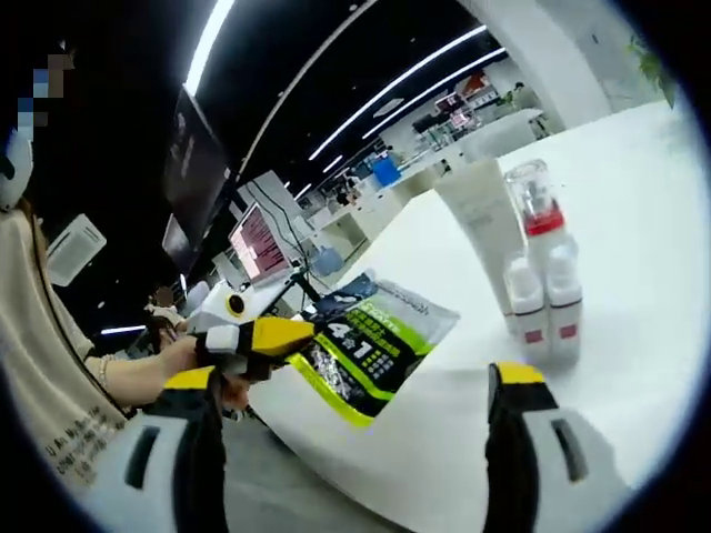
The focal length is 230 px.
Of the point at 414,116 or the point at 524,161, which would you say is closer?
the point at 524,161

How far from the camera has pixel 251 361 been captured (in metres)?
0.169

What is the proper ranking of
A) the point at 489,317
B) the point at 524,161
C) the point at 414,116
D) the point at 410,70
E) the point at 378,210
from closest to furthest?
the point at 489,317, the point at 524,161, the point at 378,210, the point at 410,70, the point at 414,116

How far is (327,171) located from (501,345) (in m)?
5.949

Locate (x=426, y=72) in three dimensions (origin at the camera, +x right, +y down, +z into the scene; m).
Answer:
(1.672, -4.474, 3.813)

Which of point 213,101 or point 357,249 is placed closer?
point 213,101

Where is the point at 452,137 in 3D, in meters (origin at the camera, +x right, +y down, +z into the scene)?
(2.153, -2.804, 4.189)

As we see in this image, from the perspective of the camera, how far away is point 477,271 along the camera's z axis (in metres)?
0.352

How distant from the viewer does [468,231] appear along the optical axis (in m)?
0.184

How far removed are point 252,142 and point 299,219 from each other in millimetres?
1657

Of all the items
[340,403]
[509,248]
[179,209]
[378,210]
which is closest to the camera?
[340,403]

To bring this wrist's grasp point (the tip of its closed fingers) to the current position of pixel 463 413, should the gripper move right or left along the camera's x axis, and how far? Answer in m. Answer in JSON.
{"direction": "right", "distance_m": 0.096}

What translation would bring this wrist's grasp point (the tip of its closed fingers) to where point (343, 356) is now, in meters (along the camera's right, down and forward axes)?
(-0.018, 0.003, 0.013)

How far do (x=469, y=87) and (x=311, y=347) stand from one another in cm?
665.3

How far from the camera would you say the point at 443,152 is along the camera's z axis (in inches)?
93.20

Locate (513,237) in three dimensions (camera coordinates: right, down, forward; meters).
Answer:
(0.134, -0.024, 0.161)

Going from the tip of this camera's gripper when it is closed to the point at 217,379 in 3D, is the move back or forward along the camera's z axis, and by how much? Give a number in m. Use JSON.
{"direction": "back", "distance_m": 0.035}

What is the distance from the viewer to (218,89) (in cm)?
161.4

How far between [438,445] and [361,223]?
316.2cm

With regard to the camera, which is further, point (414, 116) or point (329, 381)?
point (414, 116)

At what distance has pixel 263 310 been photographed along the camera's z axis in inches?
21.98

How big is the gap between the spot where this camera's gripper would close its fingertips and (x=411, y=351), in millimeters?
33

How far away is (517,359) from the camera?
0.593ft

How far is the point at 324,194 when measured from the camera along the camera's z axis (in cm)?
558.8

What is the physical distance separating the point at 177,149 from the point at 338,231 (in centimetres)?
358.6

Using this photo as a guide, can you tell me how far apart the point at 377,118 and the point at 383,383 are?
6223mm

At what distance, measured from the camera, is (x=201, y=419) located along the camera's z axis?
0.056 m
